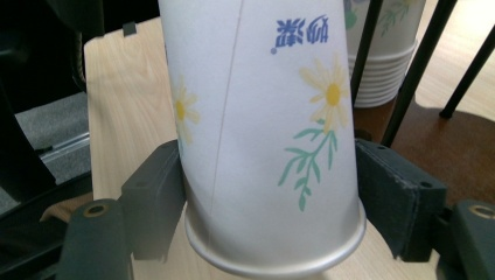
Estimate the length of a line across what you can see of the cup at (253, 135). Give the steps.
Physical size: about 4.5 cm
Opposite edges: (179, 143), (352, 125)
Size in pixels = sqrt((352 - 179)^2 + (143 - 125)^2) = 174 px
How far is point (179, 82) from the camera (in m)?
0.062
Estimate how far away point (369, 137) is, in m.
0.192
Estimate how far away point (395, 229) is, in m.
0.067
